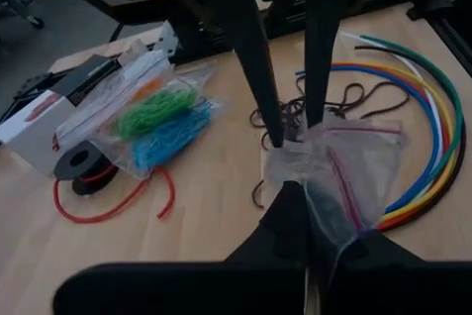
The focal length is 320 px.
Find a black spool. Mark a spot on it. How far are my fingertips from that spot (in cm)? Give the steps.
Where the fingertips would meet: pixel (305, 196), depth: about 11.0 cm
Black spool: pixel (83, 163), depth: about 39.0 cm
Forward = object depth - fingertip depth = 39.0 - 11.0 = 28.0 cm
Right of the fingertips: about -24.7 cm
Down from the fingertips: about 1.0 cm
Distance = sqrt(forward^2 + right^2 + down^2) = sqrt(28.0^2 + (-24.7)^2 + 1.0^2) = 37.4 cm
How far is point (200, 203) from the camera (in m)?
0.344
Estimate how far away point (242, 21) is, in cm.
13.2
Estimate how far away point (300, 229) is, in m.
0.072
